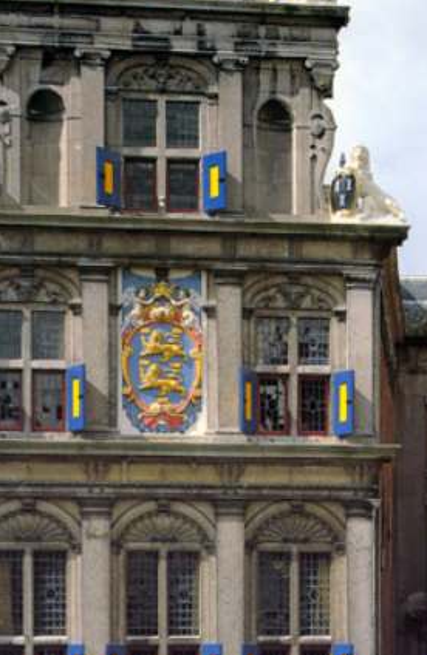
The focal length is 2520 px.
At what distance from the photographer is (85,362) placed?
5290 cm

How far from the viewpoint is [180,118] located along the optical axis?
54.5m

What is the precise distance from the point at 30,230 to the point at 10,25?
4.58m

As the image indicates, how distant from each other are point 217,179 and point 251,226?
1236mm

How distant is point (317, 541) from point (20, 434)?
6658mm

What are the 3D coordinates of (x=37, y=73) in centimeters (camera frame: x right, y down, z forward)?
(-377, -547, 5417)

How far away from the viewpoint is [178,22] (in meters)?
54.3

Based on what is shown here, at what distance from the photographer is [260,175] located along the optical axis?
5454cm

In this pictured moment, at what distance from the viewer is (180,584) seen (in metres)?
53.0

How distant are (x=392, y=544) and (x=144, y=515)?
14258mm

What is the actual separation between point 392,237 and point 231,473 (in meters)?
6.12

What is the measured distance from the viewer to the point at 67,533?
52662 mm

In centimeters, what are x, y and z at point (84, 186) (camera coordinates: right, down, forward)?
(-275, -301, 5369)

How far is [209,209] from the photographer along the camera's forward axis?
176 ft

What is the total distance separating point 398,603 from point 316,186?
15824 millimetres

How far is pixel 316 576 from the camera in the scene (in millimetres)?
53439

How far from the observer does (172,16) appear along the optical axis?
54238 millimetres

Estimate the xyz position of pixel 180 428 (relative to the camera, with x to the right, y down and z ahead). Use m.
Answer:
(-0.70, 2.14, 53.29)
